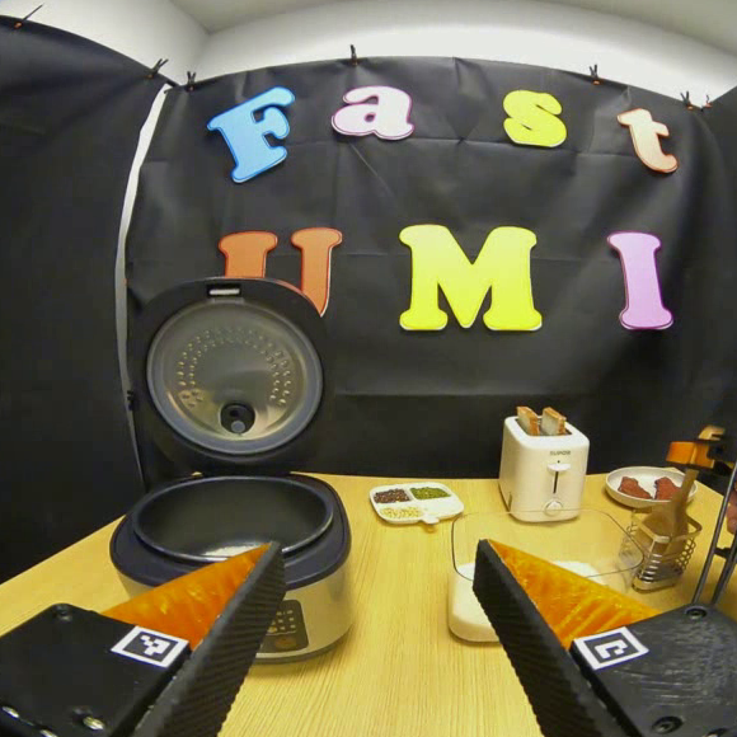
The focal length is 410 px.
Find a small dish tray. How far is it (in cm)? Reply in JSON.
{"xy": [423, 501], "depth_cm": 66.3}
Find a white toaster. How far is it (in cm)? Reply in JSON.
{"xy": [541, 463], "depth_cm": 55.6}
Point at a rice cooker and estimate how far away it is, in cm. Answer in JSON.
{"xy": [225, 336], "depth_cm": 39.3}
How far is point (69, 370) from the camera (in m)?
0.718
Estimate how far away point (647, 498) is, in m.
0.585
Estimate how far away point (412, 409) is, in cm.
89.1
